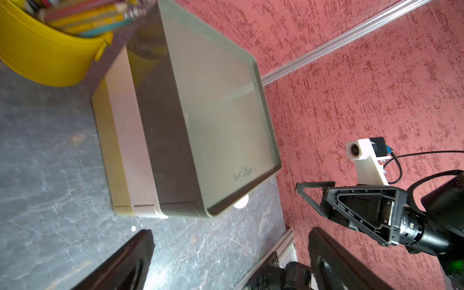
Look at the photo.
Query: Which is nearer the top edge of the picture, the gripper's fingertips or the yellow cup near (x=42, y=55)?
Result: the yellow cup near (x=42, y=55)
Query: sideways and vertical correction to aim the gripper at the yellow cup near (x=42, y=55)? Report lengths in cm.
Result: left by 22.0 cm / up by 8.8 cm
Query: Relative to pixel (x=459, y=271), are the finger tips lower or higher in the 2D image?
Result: higher
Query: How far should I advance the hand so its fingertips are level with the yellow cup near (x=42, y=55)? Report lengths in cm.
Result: around 15.0 cm
